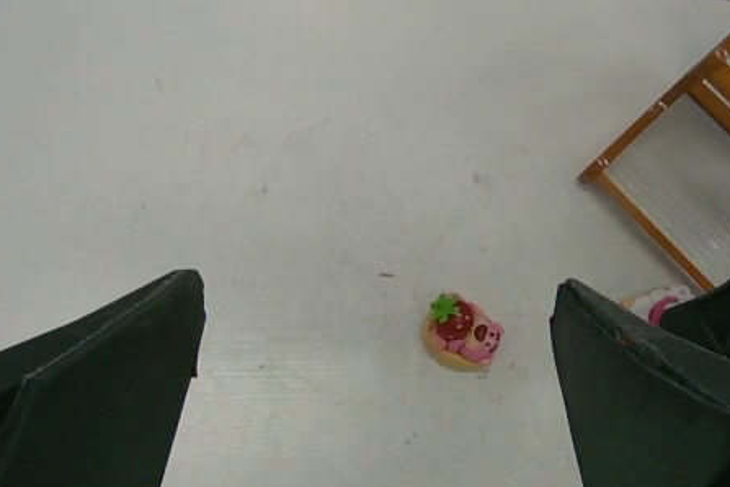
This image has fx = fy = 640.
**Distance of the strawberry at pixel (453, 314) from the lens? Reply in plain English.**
From where the picture was taken, the strawberry at pixel (453, 314) is about 18.8 in away.

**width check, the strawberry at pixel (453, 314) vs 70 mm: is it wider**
No

